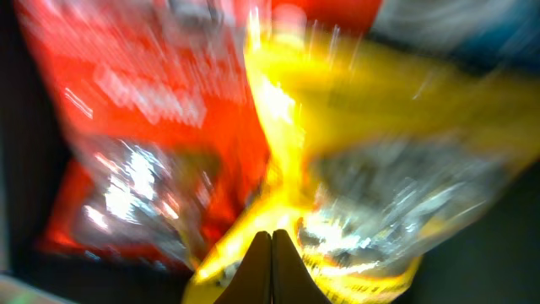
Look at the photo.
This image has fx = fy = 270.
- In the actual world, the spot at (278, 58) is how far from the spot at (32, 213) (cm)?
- 14 cm
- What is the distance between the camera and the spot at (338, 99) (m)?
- 0.09 m
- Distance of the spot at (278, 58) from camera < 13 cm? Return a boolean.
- true
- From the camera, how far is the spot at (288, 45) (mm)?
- 93 mm
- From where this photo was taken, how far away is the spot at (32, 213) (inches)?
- 5 in
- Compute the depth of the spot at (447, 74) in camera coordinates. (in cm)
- 9 cm
